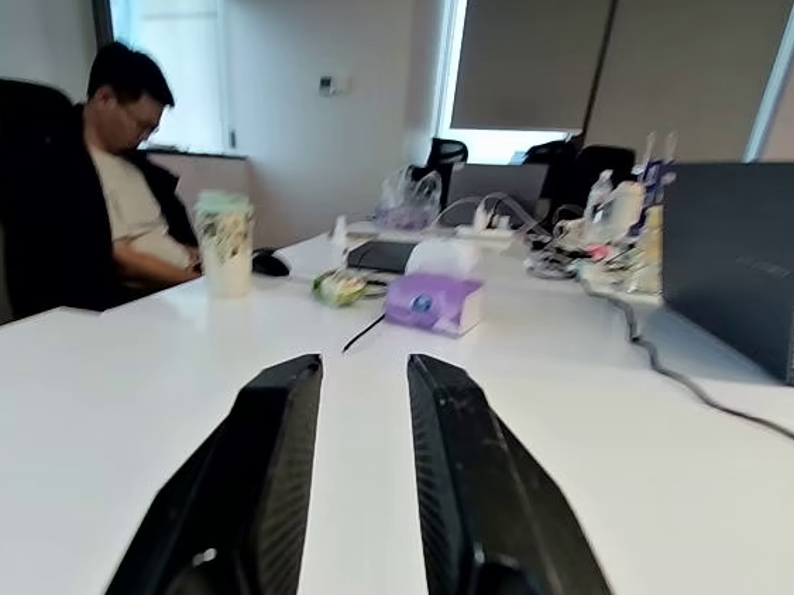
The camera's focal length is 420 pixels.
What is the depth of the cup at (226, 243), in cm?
62.2
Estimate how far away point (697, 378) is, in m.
0.48
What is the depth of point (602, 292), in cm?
81.9
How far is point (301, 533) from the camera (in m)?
0.07
